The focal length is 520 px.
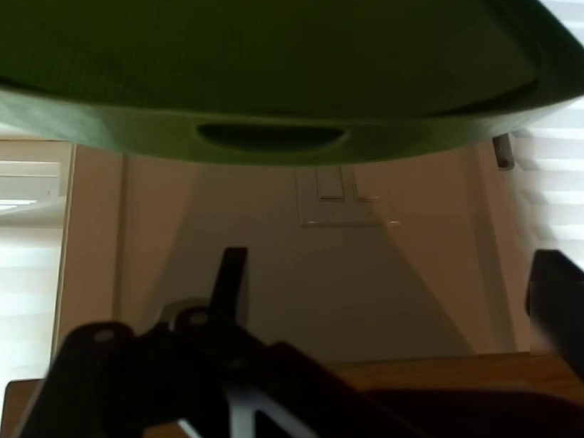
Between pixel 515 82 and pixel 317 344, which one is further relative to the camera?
pixel 317 344

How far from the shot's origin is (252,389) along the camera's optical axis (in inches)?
3.55

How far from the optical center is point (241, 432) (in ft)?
0.329

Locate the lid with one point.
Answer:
(214, 49)

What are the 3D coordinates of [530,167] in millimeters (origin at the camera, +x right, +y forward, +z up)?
(361, 795, 79)

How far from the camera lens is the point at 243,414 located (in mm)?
98

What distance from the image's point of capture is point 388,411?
0.082 m

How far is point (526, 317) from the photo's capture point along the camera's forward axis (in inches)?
26.56

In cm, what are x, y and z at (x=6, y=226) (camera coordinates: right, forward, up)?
(-34.4, 62.7, -0.8)

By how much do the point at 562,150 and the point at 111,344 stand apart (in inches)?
33.48

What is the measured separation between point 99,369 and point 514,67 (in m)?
0.216

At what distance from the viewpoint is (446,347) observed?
641 millimetres

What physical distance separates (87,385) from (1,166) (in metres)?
0.663

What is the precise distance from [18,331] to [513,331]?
0.588 metres

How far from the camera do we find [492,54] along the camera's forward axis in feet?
0.789

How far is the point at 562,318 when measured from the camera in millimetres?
142
